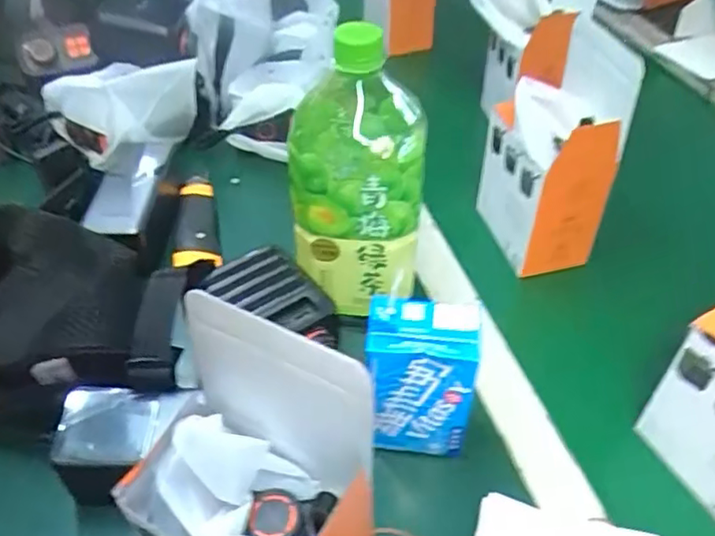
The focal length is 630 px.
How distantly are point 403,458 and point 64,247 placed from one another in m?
0.299

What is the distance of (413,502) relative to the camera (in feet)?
1.331

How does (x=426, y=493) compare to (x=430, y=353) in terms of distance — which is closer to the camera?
(x=430, y=353)

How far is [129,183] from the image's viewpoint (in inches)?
21.52

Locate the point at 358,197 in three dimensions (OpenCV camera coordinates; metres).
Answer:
(0.001, -0.045, 0.406)

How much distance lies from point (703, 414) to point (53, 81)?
1.936 ft

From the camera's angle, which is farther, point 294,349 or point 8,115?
point 8,115

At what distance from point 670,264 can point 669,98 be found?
10.53 inches

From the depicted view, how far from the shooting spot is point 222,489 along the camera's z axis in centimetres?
28.3

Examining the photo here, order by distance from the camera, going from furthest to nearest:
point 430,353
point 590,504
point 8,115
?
point 8,115 → point 590,504 → point 430,353

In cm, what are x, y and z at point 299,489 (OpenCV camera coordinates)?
(-2.7, 10.4, 29.8)

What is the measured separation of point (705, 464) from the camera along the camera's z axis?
0.390 metres

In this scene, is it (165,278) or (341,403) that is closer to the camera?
(341,403)

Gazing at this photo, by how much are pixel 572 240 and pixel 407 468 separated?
0.774ft

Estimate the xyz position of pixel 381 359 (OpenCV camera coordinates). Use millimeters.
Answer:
(13, 51, 356)

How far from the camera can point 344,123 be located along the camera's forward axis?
0.448 meters

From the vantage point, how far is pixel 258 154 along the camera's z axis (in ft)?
2.055

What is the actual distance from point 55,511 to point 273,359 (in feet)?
0.768

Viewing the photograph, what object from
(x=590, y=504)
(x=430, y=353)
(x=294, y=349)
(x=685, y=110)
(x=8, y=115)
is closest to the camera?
(x=294, y=349)

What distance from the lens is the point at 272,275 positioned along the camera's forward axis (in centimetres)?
44.7

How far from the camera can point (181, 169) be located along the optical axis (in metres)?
0.611

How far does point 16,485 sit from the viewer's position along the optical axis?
402 mm

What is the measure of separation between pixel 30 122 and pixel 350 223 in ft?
1.204
